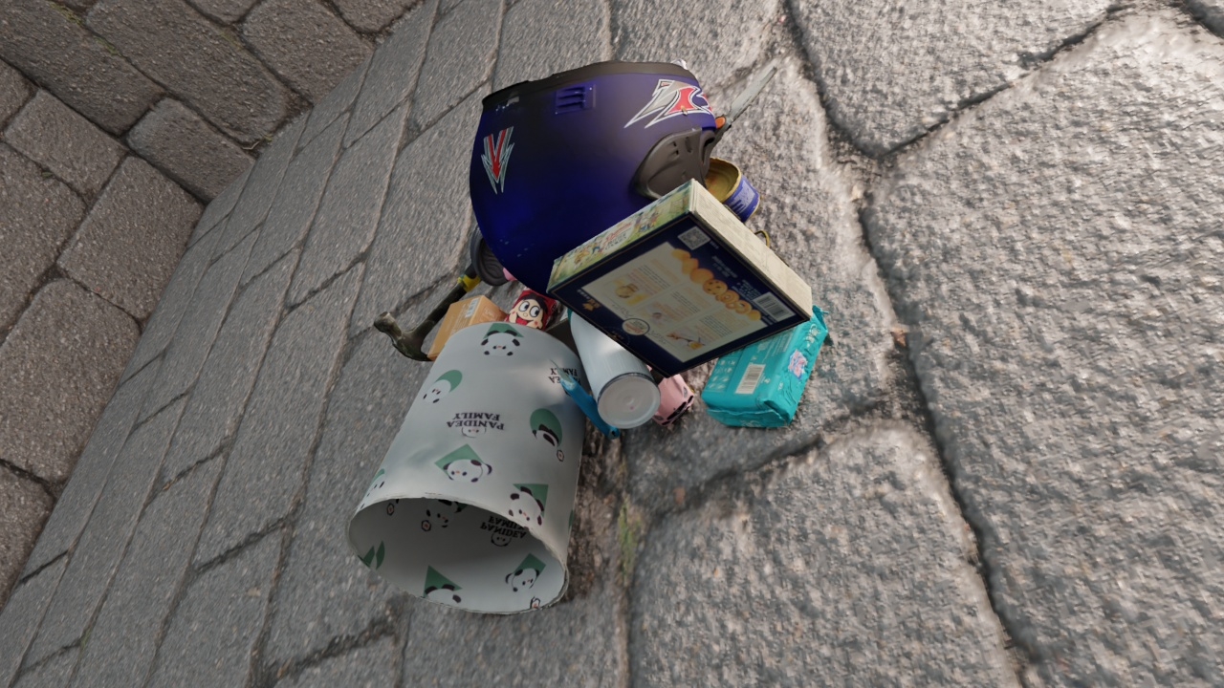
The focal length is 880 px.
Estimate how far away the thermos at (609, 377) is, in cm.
98.7
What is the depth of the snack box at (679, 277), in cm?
83.2
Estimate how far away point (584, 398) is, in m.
0.91
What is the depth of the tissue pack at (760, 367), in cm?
87.0
